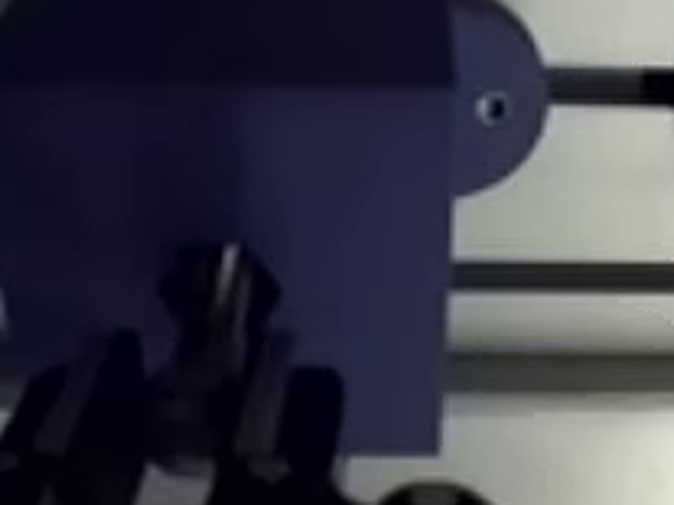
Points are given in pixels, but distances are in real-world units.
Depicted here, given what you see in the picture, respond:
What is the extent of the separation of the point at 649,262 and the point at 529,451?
0.06m

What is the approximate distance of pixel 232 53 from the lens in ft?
0.62

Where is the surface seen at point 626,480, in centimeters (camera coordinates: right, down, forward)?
(7.4, 5.8, 31.0)

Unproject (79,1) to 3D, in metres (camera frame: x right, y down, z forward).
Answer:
(-0.043, -0.042, 0.205)

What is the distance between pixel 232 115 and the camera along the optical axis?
0.600ft

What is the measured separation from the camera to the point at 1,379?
0.30 metres

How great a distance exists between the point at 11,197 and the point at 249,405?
2.46 inches

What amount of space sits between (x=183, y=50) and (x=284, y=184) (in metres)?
0.03

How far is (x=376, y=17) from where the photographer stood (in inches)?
7.76

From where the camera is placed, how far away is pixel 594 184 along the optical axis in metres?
0.27

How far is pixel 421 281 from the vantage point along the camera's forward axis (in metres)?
0.20

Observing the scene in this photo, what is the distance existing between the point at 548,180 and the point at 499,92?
3.1 cm

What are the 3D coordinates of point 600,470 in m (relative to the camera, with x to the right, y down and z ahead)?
(0.066, 0.055, 0.308)

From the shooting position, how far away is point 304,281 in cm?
20.0

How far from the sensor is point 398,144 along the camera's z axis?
7.27 inches

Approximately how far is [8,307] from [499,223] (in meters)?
0.12

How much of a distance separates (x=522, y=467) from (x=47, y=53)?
0.564 ft

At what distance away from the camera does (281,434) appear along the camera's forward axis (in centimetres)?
14.9
